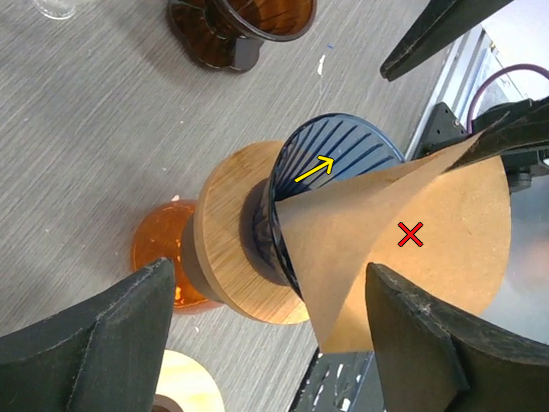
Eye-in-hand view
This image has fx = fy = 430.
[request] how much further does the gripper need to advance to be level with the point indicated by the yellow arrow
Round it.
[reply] 3 in or so.
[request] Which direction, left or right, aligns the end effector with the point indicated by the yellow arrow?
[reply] That's right.
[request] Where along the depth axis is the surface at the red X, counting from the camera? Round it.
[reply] Roughly 7 in.
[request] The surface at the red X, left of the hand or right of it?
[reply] Right, no doubt.
